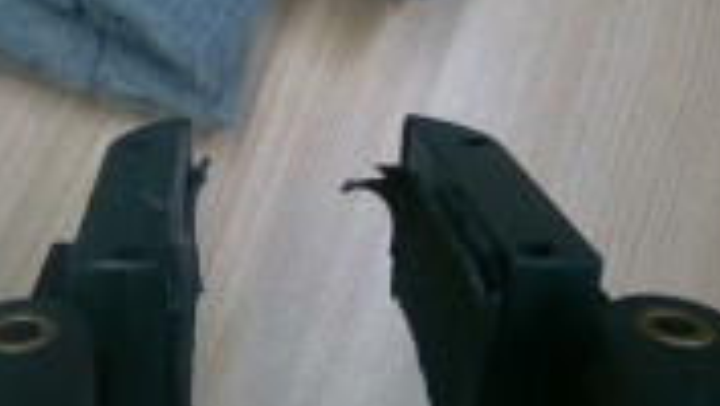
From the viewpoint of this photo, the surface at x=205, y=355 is 5.7 inches away.
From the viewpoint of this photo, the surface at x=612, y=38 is 7.2 inches away.
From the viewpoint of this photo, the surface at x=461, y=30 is 6.8 inches away.
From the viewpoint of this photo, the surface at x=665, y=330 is 3.1 inches away.
